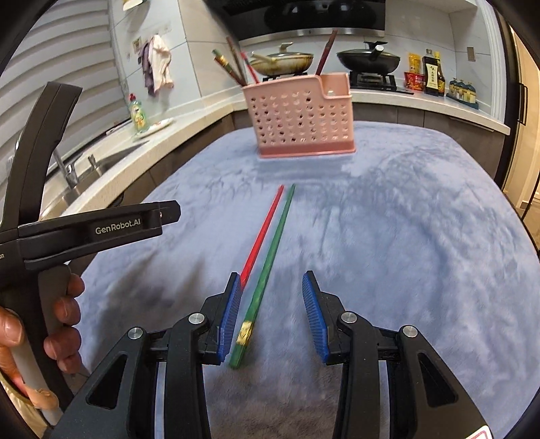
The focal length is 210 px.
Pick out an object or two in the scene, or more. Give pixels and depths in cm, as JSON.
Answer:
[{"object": "pink perforated utensil holder", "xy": [301, 116], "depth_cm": 32.0}, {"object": "green chopstick", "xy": [271, 250], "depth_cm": 20.8}, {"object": "blue-grey cloth", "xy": [387, 236], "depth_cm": 19.1}, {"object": "red chopstick", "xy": [263, 230], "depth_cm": 23.2}]

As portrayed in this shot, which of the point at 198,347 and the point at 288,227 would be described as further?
the point at 288,227

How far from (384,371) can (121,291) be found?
0.286m

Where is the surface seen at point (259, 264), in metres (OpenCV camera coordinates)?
(-0.011, 0.036, 0.201)

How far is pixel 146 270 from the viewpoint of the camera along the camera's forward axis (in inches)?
8.83

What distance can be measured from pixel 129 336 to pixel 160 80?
103.6cm

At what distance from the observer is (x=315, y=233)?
0.216 metres

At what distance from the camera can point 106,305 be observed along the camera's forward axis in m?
0.191

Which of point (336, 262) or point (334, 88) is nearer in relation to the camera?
point (336, 262)

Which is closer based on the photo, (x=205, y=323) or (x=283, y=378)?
(x=205, y=323)

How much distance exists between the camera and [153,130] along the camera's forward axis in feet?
2.060

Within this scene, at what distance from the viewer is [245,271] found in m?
0.193

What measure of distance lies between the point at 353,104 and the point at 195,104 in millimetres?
678

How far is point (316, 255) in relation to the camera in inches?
7.69

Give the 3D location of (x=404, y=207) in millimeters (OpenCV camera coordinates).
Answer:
(159, -24, 214)

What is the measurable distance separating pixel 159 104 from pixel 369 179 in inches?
42.00

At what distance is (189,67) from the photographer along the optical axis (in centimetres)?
67.1

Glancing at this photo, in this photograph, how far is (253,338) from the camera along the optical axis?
0.480 ft
